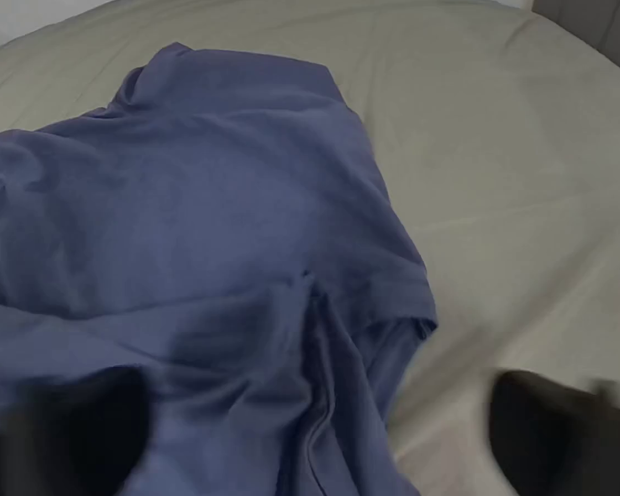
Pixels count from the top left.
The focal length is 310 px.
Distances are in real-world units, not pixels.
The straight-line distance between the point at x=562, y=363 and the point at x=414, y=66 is 12 inches.
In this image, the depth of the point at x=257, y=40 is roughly 12 inches.
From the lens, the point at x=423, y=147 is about 8 inches away.
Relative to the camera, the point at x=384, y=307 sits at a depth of 6 inches.
